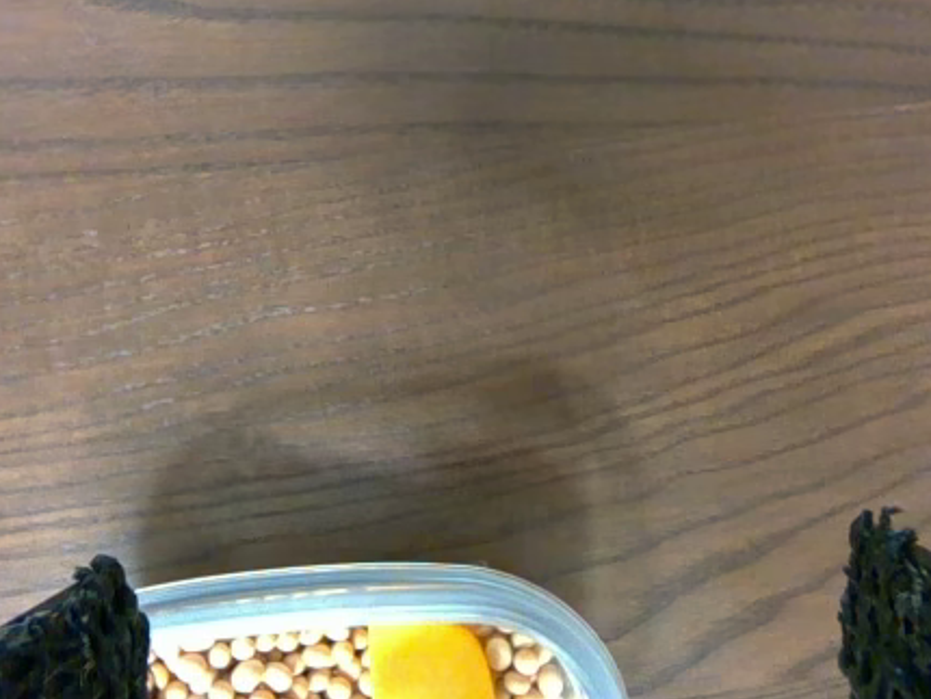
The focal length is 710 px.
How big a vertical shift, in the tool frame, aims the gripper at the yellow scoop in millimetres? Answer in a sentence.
The gripper's vertical error to the yellow scoop, expressed in its own frame, is 70 mm down.
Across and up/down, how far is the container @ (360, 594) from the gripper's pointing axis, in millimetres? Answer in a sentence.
To center the container @ (360, 594) on the tool axis, the gripper moves 26 mm left and 45 mm down.
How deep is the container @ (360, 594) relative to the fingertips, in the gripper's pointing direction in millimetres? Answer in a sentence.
For the fingertips to be even with the container, the arm must advance 53 mm.
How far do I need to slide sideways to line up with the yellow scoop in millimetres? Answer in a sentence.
To line the gripper up with the yellow scoop, it needs to move 10 mm left.
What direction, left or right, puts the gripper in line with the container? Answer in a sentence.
To grasp the container, the jaws have to slide left.
